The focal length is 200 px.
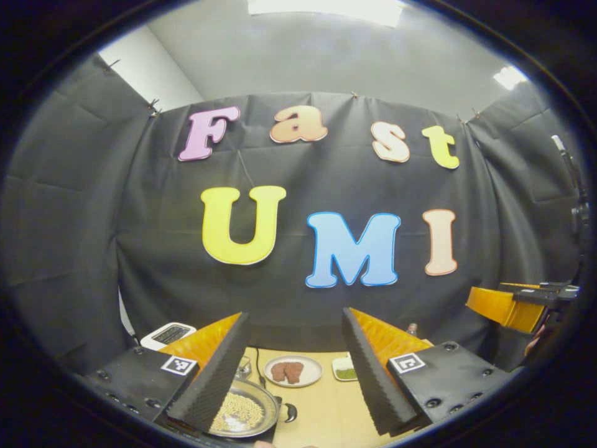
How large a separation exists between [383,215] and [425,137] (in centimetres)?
54.7

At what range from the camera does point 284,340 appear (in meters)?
0.718

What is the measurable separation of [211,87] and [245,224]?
115.96 inches

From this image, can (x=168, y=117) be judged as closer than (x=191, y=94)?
Yes

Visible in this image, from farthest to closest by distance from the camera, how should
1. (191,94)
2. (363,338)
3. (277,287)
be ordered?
(191,94) > (277,287) > (363,338)

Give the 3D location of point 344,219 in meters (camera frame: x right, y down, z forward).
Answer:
(0.179, -0.021, 0.752)

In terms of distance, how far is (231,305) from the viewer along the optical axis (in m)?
0.731

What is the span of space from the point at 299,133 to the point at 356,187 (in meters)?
0.375

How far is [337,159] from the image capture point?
76.5cm

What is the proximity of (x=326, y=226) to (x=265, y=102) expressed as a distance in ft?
2.489

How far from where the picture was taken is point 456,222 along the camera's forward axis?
72.0 cm

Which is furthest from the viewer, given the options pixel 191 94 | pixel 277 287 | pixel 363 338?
pixel 191 94

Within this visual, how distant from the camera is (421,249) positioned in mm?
727

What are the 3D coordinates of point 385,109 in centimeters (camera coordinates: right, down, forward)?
(45.3, -66.3, 78.7)

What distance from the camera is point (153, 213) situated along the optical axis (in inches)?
29.61

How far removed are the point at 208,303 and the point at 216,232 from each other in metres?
0.355

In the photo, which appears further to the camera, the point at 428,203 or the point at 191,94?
the point at 191,94

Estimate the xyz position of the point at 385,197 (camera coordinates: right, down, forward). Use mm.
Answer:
(357, -123, 750)

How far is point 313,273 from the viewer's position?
0.736 meters

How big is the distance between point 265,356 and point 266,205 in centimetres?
72.0

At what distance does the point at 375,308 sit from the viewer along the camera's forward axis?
717 mm

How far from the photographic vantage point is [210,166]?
2.539 feet

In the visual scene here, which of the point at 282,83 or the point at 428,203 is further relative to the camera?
the point at 282,83
